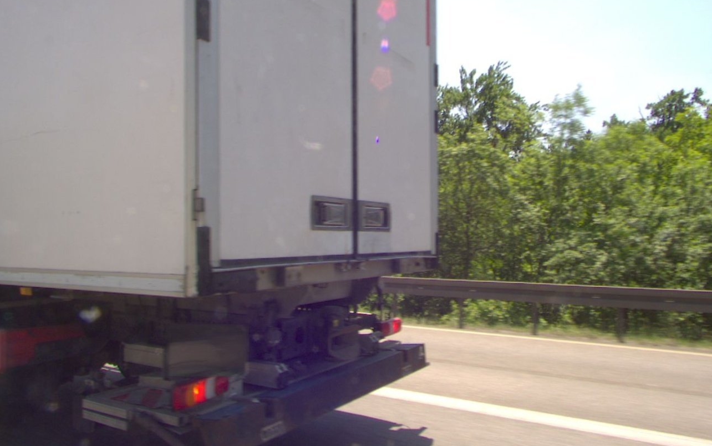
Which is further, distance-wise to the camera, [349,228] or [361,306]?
[361,306]

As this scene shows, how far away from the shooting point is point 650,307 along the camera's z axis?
789 cm

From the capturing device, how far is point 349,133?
308 centimetres

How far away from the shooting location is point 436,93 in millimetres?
4122

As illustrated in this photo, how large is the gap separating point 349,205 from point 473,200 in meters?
15.3

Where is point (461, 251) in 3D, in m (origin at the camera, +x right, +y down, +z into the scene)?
(0.88, 0.22, 4.51)

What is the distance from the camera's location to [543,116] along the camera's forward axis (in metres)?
27.4

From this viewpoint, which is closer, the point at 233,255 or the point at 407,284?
the point at 233,255

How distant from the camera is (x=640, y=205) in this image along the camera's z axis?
1617 centimetres

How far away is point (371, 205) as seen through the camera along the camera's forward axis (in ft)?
10.6

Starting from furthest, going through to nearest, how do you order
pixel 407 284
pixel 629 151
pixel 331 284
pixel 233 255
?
pixel 629 151 → pixel 407 284 → pixel 331 284 → pixel 233 255

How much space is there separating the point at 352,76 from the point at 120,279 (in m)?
1.62

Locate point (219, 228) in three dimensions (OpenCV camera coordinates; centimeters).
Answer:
(-59, 2, 239)

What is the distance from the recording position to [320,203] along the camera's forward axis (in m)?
2.82

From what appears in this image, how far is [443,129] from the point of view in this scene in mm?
4201

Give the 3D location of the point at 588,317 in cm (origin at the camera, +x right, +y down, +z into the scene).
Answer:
(718, 281, 1667)

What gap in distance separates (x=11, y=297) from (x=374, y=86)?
2.68m

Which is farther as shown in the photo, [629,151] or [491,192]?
[629,151]

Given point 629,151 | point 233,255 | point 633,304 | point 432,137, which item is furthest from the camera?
point 629,151

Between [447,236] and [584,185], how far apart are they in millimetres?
14207

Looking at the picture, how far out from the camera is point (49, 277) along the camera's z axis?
3.17m

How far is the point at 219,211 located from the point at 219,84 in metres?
0.54

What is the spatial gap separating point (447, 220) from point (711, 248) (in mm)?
12405
